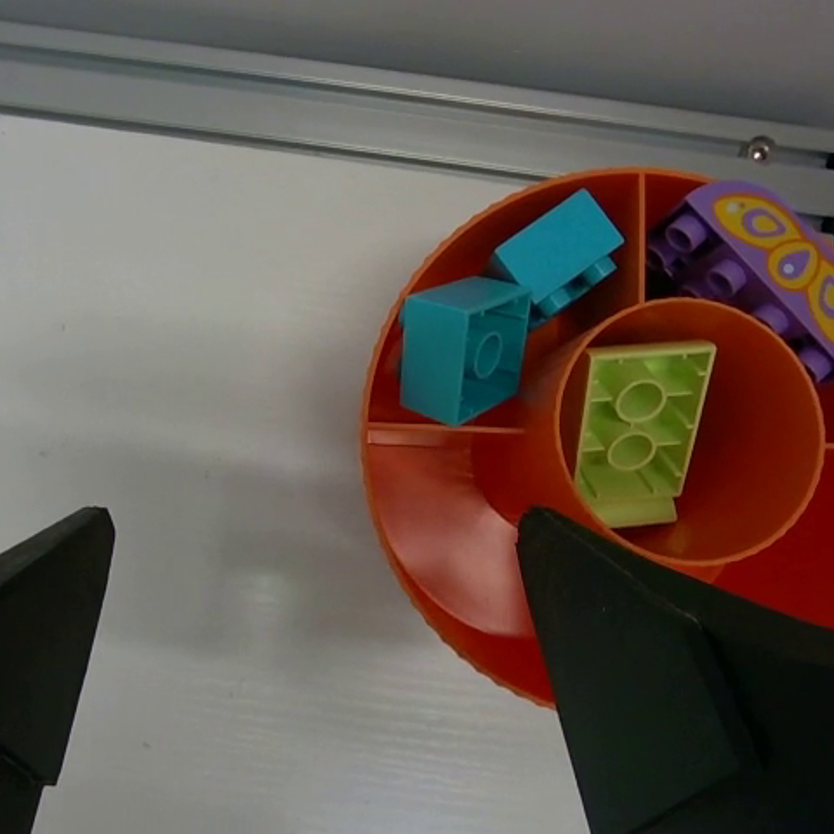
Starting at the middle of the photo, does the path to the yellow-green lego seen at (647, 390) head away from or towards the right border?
towards

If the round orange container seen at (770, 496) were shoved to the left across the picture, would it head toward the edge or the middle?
the middle

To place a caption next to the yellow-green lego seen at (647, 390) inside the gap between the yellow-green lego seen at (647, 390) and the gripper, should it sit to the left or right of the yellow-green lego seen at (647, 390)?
left

